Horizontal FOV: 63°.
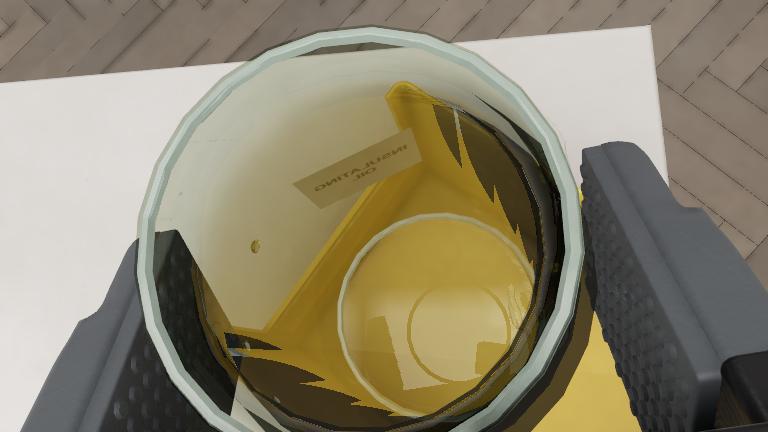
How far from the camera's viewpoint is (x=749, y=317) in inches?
3.06

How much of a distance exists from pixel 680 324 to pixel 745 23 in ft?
4.83

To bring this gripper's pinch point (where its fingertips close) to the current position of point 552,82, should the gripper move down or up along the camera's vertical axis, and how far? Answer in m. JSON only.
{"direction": "up", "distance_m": 0.095}

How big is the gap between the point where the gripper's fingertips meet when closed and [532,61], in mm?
312

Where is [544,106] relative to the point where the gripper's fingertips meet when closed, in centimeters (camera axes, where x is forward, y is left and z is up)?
(26.8, -10.1, 7.9)

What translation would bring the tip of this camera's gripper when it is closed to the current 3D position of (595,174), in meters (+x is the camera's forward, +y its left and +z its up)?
(-0.023, -0.035, 0.016)

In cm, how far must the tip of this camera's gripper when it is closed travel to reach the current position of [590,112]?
30.2

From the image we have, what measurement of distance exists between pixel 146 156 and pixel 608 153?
15.31 inches

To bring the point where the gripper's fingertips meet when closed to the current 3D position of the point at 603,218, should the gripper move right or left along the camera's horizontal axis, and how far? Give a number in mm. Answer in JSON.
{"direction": "right", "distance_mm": 35}

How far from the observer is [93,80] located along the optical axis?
1.506ft

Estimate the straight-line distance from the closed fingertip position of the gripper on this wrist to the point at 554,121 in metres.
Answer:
0.29

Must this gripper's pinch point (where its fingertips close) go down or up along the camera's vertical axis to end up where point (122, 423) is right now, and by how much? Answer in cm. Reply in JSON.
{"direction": "down", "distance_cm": 2.2}

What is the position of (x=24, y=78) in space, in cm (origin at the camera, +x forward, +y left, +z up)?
(156.3, 90.0, 34.4)

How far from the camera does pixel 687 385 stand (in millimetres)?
78

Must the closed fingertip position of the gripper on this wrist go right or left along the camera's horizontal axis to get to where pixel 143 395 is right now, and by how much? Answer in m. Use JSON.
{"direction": "left", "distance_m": 0.041}

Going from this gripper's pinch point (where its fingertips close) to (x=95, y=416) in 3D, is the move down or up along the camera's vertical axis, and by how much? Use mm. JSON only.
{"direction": "down", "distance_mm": 20}

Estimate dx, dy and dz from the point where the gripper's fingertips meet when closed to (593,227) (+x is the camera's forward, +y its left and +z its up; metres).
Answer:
(-0.015, -0.037, 0.007)

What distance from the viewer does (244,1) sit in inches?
59.46

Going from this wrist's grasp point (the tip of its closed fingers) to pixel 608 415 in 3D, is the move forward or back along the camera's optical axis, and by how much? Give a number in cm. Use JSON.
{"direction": "forward", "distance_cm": 22.0}
